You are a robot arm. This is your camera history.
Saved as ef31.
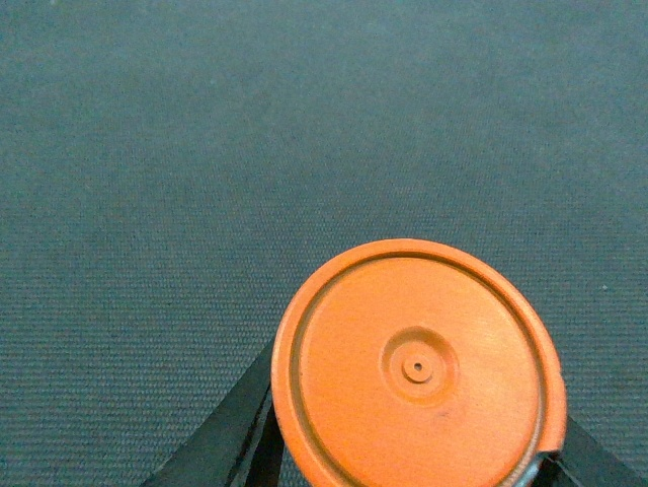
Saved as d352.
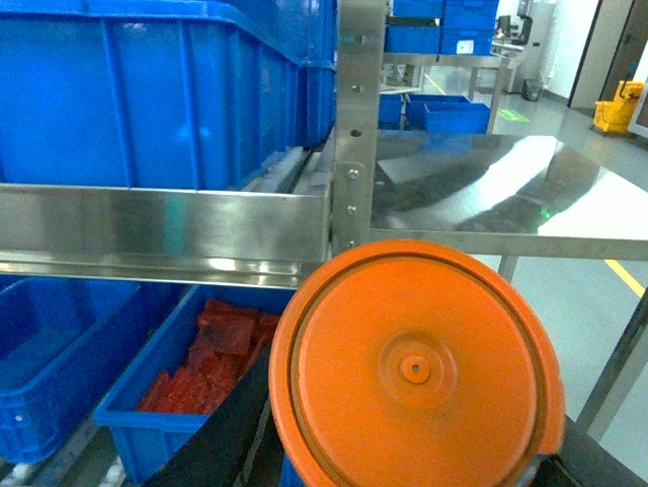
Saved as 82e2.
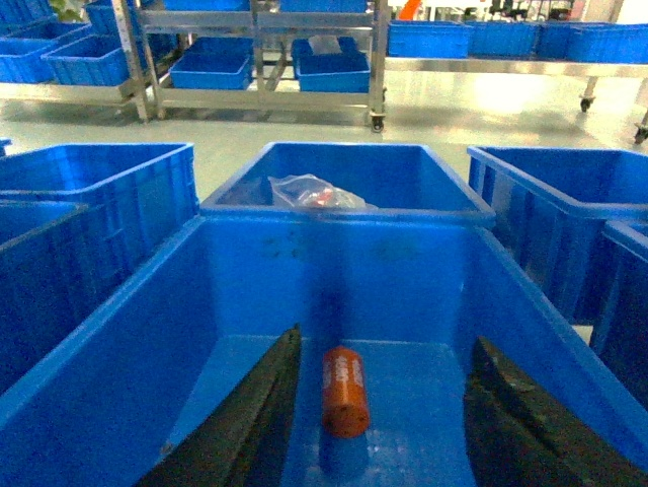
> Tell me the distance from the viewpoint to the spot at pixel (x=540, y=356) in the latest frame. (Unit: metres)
Roughly 0.284 meters.
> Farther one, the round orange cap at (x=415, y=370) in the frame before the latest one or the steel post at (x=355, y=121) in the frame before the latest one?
The steel post.
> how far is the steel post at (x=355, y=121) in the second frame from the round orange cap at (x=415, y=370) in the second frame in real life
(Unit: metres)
Roughly 0.435 meters.
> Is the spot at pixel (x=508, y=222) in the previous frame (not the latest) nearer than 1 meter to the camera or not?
Yes.
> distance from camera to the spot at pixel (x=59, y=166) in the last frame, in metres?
Roughly 0.896 meters.
